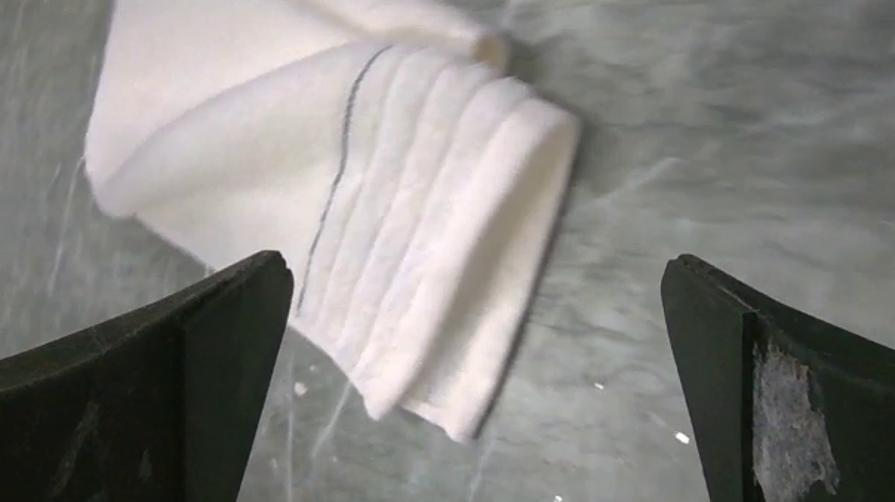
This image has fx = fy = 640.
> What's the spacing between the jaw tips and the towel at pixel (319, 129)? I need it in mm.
The towel at pixel (319, 129) is 133 mm away.
